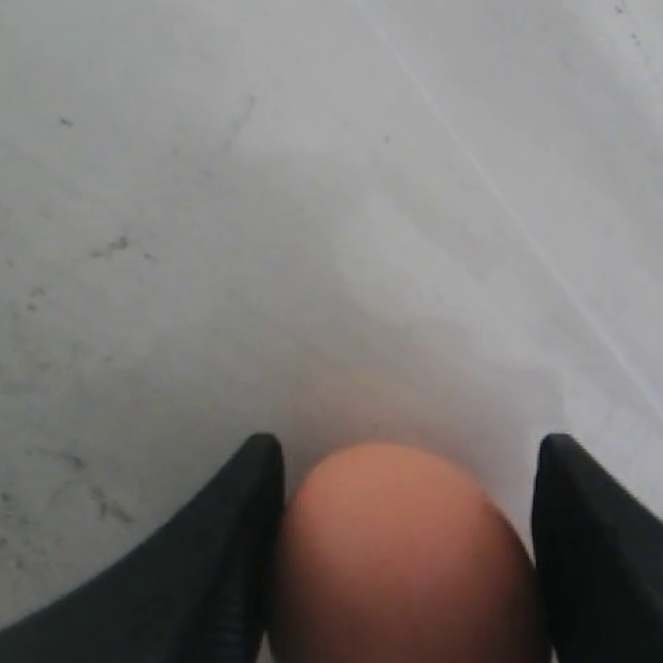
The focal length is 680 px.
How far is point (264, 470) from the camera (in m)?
0.10
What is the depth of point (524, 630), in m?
0.09
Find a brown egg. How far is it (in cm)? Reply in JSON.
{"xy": [404, 567], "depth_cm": 8.9}
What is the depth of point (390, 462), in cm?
10.2
